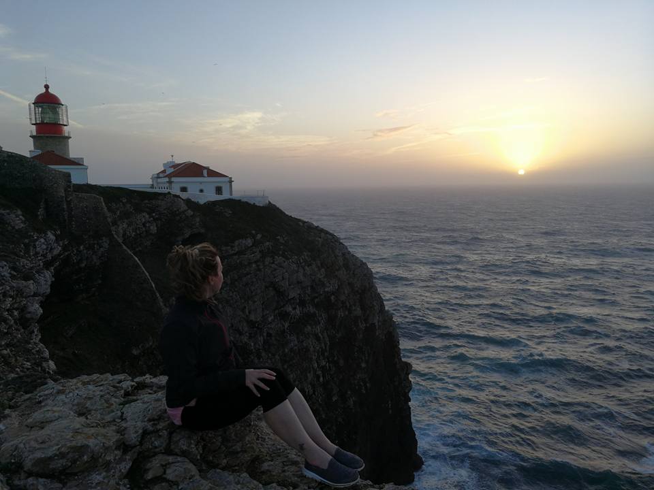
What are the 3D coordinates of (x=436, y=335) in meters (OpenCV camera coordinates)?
(10.62, 8.84, 41.00)

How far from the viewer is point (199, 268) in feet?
16.4

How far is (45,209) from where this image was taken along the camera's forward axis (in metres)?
16.5

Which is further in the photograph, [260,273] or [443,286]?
[443,286]

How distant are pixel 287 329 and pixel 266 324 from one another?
51.7 inches

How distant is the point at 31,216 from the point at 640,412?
117 ft

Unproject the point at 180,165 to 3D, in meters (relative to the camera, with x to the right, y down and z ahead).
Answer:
(-18.68, -10.18, 53.69)

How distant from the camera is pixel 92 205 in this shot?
17.9 m

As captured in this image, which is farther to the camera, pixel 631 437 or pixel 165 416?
pixel 631 437

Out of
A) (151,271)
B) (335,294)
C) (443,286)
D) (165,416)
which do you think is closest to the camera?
(165,416)

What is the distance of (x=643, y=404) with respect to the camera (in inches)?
1110

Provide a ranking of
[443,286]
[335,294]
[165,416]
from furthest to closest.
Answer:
[443,286]
[335,294]
[165,416]

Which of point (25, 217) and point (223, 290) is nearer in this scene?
point (25, 217)

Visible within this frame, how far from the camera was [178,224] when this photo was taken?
2670cm

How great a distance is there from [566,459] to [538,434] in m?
2.35

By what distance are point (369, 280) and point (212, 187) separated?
82.2 ft

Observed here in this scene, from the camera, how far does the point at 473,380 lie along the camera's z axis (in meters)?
32.5

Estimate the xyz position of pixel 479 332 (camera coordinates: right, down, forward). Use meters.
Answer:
(14.80, 8.51, 41.03)

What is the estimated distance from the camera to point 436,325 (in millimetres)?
43156

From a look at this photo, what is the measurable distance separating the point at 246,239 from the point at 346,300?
7.74 m

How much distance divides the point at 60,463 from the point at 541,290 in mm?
57356

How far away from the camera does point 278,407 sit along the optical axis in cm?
511

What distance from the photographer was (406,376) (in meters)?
28.7
